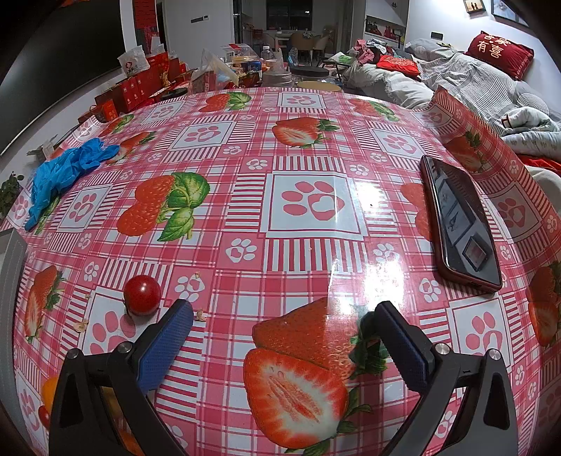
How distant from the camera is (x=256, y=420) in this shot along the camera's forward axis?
7.9 centimetres

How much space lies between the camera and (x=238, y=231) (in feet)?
0.484

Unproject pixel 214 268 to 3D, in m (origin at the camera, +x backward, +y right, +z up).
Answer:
(-0.130, -0.043, -0.018)

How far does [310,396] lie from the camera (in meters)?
0.086

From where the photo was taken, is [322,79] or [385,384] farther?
[322,79]

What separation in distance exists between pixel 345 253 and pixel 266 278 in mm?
53

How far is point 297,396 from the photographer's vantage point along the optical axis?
3.39 inches

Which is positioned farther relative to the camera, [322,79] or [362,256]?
[322,79]

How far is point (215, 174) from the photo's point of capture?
186 millimetres

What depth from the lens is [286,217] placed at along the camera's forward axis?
15.4 cm

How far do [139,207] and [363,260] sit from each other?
0.189 m

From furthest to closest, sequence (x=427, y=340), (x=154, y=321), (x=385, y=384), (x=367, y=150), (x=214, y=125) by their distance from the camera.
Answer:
(x=214, y=125) > (x=367, y=150) > (x=154, y=321) > (x=385, y=384) > (x=427, y=340)

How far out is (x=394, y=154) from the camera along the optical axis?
21.5 centimetres

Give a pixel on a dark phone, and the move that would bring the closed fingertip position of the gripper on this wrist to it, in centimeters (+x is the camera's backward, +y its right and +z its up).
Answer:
(459, 225), offset (-1.0, 15.3, 4.7)

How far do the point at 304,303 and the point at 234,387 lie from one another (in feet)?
0.197

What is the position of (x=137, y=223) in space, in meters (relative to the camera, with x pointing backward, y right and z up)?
(-0.152, -0.122, 0.013)

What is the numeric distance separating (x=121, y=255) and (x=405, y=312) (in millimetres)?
204

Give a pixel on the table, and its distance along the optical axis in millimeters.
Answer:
(302, 253), 136 millimeters

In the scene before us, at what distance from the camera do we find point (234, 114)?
0.275m
